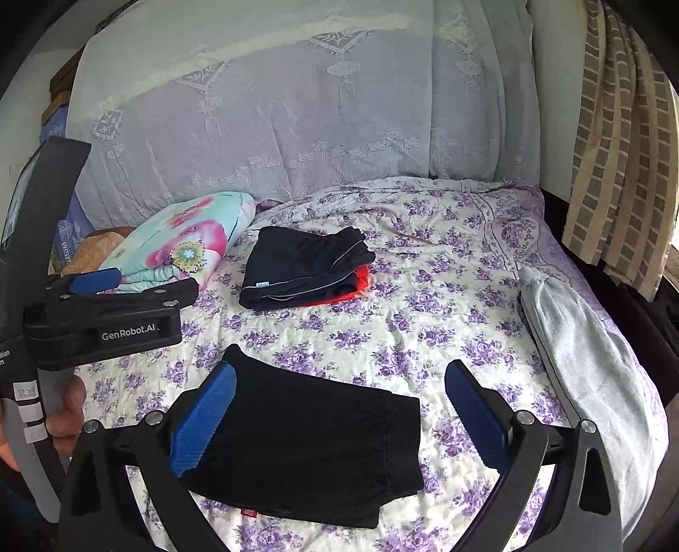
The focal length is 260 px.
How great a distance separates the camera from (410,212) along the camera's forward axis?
69.7 centimetres

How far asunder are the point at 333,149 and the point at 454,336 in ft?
2.05

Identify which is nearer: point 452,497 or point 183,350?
point 452,497

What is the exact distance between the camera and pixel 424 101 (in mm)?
589

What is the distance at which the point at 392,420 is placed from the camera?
12.19 inches

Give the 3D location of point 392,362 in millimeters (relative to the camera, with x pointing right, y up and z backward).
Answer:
(80, -117, -399)

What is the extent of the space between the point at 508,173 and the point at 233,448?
105.7cm

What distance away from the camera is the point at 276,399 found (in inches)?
13.26

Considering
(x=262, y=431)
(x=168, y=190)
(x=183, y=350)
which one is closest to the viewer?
(x=262, y=431)

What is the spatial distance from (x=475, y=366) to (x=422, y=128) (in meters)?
0.65

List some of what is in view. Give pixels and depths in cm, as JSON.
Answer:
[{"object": "black pants", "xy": [306, 442], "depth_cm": 28.8}, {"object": "floral bedsheet", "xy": [424, 340], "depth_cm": 42.9}]

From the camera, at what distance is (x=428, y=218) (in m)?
0.69

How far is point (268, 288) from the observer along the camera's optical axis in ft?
1.58

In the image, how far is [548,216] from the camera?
0.64m

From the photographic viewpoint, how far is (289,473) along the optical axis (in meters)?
0.25

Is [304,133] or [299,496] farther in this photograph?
[304,133]

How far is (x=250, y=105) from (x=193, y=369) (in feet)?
2.50

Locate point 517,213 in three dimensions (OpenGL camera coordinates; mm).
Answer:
(528, 226, -632)
